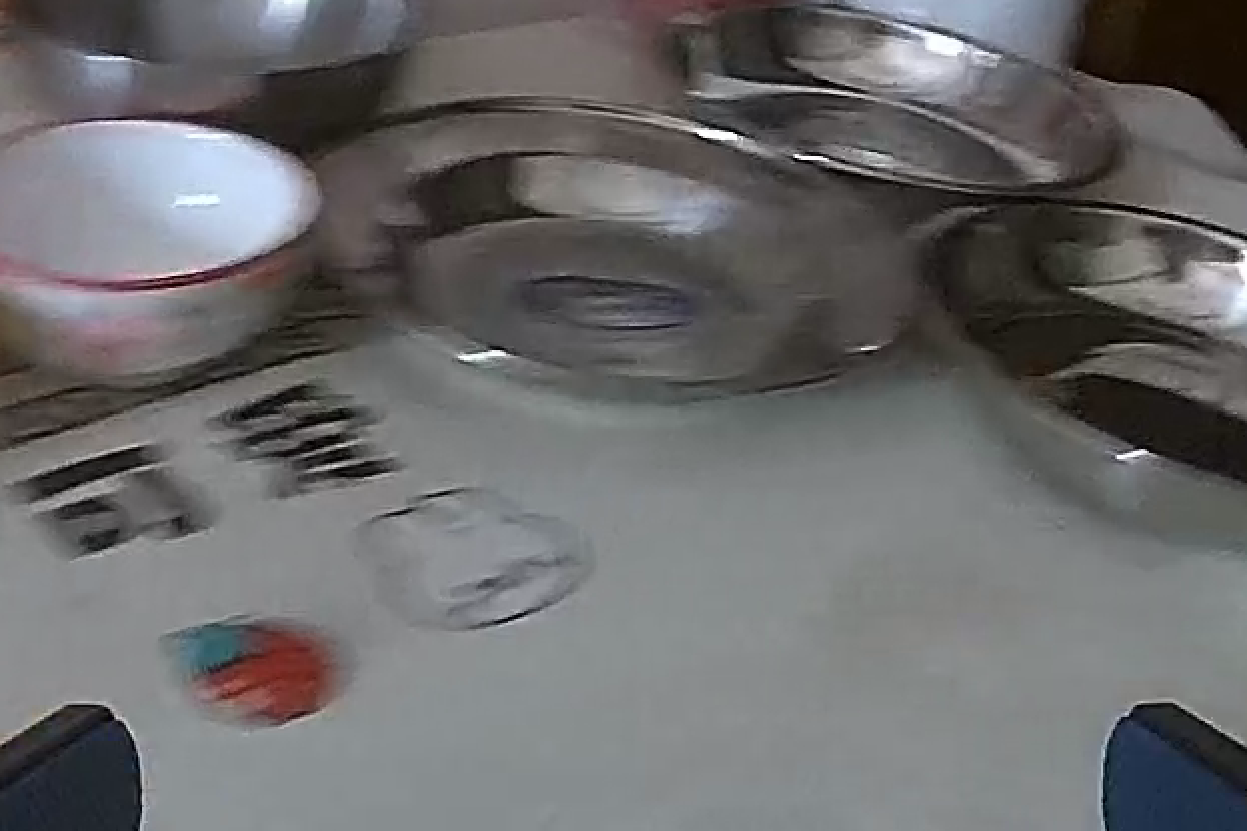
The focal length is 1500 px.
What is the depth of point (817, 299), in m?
0.401
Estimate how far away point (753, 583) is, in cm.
31.2
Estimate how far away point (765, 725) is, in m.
0.274
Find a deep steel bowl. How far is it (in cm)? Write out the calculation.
Pixel: (887, 103)
Endpoints: (669, 34), (1095, 178)
Span in pixels = √((1095 − 669)² + (178 − 34)²) = 450 px
Real span ≈ 15.3 cm
Distance = focal length × real span ÷ span in pixels = 1500 × 15.3 ÷ 450 = 51.0 cm
